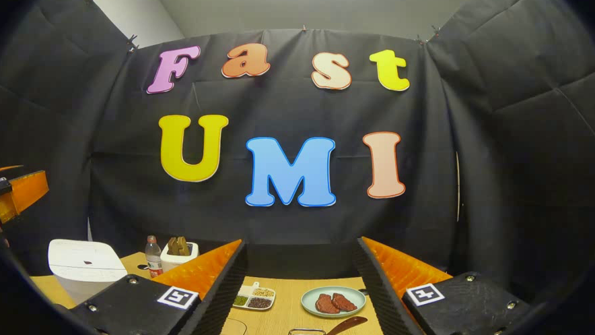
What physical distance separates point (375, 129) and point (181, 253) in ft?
3.010

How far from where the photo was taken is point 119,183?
785 millimetres

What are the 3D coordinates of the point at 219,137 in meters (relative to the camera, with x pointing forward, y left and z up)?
(0.844, 0.323, 0.134)

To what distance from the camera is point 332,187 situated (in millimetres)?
821

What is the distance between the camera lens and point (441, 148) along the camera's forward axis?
801mm

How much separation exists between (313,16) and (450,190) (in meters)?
2.235

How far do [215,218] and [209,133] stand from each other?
0.394 m

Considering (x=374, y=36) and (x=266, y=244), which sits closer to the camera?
(x=266, y=244)

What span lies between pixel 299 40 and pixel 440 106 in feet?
2.673

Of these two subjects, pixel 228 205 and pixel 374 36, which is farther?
pixel 374 36

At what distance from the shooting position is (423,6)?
1.295 meters

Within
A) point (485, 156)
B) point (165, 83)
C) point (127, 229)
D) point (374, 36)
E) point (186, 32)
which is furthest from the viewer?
point (186, 32)

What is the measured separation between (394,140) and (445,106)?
0.370 meters

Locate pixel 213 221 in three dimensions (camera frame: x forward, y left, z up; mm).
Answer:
(797, 332, -248)

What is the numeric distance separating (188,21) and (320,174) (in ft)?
8.595

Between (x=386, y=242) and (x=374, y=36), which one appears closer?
(x=386, y=242)

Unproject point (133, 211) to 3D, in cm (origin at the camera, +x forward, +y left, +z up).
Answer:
(78.0, 76.3, -25.5)

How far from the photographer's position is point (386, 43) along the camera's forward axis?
0.975 meters

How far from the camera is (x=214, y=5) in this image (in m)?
1.585

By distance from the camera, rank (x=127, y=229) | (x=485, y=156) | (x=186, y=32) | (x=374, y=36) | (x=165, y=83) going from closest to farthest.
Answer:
(x=485, y=156)
(x=127, y=229)
(x=165, y=83)
(x=374, y=36)
(x=186, y=32)

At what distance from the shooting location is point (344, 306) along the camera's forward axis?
1.632 feet

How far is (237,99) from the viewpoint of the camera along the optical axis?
0.870 metres

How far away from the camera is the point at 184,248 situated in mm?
619
